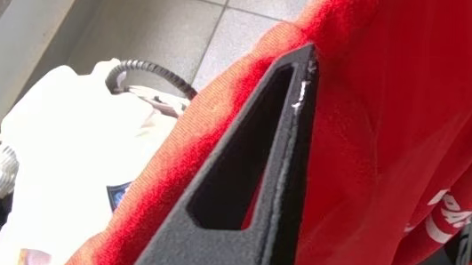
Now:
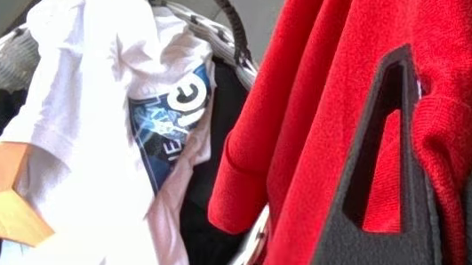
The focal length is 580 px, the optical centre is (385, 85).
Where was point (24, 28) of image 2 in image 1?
[0, 140]
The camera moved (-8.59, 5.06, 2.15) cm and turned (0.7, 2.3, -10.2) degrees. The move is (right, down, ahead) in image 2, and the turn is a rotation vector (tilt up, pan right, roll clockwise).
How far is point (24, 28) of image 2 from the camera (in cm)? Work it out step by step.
Match in image 1: (0, 140)
Lens distortion: too large to triangulate
Depth by eye ≈ 64.3 cm
